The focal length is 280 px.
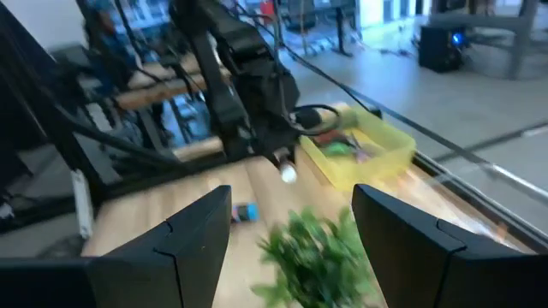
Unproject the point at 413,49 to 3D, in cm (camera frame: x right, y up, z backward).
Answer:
(199.0, 144.0, -389.9)

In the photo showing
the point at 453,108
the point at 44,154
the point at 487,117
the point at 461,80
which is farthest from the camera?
the point at 44,154

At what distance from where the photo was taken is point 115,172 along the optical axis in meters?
0.774

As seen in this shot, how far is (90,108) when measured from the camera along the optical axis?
5.217 feet

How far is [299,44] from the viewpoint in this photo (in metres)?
4.683

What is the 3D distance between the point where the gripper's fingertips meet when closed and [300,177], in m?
0.546

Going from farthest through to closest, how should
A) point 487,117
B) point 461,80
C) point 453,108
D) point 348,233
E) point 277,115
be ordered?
point 461,80 > point 453,108 > point 487,117 > point 277,115 > point 348,233

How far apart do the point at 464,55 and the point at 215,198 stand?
3.893 m

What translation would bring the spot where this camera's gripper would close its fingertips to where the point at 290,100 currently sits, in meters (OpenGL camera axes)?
(0.017, 0.096, -0.315)

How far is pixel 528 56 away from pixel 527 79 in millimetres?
275

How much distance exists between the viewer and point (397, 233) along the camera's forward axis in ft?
0.253

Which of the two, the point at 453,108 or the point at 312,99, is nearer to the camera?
the point at 453,108

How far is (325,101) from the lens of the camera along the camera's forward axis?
10.177ft

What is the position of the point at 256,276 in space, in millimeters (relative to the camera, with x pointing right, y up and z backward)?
(-25, -201, -449)

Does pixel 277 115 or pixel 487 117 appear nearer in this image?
pixel 277 115

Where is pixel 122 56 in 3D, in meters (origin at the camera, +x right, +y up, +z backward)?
(-0.905, 0.575, -1.685)

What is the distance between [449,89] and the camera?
2.818 meters

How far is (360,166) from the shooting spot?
0.550 metres

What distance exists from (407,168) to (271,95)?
36.5 cm

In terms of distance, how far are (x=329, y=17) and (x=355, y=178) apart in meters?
4.669

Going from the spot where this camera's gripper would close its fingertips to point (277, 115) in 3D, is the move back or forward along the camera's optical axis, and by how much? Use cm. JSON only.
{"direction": "forward", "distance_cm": 31.5}

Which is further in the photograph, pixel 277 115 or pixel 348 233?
pixel 277 115

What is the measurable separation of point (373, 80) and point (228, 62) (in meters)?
3.281

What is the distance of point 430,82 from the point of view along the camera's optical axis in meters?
3.030

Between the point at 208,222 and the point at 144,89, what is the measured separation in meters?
1.745

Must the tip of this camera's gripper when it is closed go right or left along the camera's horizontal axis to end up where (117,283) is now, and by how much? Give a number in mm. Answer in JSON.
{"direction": "left", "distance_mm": 32}

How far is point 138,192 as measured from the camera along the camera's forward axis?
0.717 m
